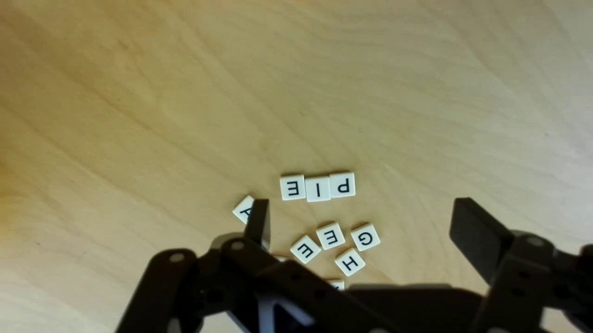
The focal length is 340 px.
depth to the blocks at x=331, y=235: 26.9 centimetres
the blocks at x=331, y=235 aperture needed: 1.9 centimetres
